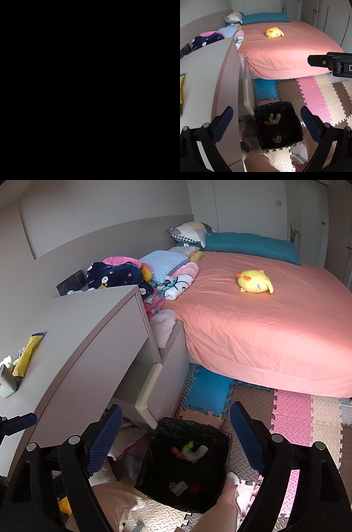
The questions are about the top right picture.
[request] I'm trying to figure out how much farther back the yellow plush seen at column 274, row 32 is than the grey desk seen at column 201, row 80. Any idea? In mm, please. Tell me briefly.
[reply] 663 mm behind.
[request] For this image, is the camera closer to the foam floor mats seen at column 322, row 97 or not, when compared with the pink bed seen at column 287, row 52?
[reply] nope
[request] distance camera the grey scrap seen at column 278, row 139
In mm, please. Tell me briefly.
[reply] Close to 670 mm.
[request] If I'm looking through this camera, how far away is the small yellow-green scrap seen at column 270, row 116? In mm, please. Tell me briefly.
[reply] I'd estimate 775 mm.
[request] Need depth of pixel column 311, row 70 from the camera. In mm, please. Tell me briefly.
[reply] Looks like 993 mm.
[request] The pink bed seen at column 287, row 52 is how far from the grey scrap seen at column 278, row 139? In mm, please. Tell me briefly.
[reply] approx 831 mm
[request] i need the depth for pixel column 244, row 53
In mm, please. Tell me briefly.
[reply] Somewhere near 747 mm.
